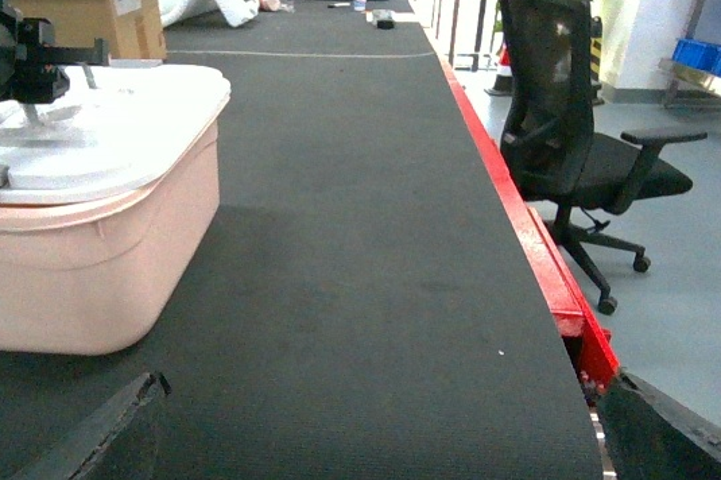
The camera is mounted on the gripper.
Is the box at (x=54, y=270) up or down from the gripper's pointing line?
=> The gripper should go down.
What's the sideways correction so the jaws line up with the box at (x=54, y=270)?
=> About 20.0 centimetres to the left, I think.
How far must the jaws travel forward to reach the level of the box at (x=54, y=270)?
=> 23.3 centimetres or so.
